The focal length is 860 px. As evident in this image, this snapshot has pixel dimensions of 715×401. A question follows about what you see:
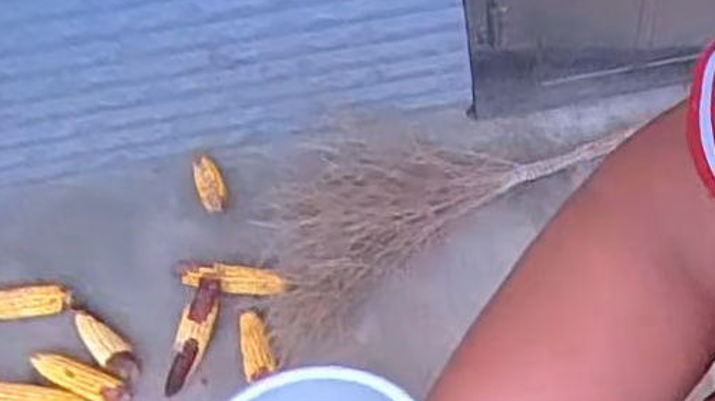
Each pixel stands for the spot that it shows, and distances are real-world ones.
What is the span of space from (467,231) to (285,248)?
0.300 meters

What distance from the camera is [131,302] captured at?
1486mm

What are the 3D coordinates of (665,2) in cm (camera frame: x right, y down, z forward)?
(59.1, -38.4, 160.3)

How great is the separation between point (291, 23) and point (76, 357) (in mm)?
620

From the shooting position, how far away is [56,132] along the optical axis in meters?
1.455

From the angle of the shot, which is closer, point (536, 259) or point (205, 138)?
point (536, 259)

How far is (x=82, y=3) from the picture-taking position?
1254mm

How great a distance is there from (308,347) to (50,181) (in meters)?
0.504

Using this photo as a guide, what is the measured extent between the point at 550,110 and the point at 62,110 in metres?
0.792

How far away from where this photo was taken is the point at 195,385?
4.717 feet

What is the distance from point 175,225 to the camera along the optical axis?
5.284 ft

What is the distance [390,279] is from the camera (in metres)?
1.435

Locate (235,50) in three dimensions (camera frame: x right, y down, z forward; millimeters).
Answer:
(-171, -220, 1364)

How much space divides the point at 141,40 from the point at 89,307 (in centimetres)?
45.3

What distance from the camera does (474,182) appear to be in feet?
4.796

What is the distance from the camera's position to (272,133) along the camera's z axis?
1.528 metres

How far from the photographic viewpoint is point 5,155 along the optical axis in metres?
1.482

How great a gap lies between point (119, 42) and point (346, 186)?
0.381 meters

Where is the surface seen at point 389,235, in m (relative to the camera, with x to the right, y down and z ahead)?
(0.056, 0.059, 1.433)
